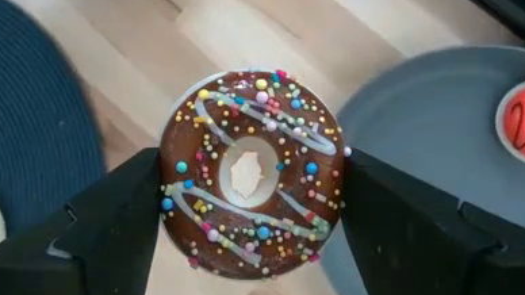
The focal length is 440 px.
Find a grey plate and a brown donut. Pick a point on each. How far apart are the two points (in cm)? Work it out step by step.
Grey plate: at (417, 118), depth ≈ 28.1 cm
Brown donut: at (252, 121), depth ≈ 9.8 cm
Difference across the image ≈ 12.2 cm
Depth difference = 28.1 − 9.8 = 18.3 cm
Straight-line distance = √(difference across the image² + depth difference²) = √(12.2² + 18.3²) = 22.0 cm
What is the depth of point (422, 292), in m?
0.071
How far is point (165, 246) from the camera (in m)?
0.330
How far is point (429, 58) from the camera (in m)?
0.266
